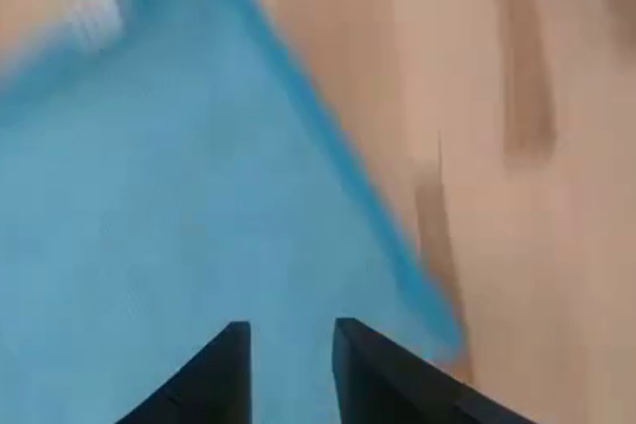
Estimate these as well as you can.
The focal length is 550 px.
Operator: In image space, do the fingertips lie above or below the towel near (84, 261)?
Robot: below
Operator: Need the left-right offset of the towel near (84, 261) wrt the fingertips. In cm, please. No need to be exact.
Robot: left: 7 centimetres
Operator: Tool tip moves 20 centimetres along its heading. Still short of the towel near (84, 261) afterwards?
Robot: no
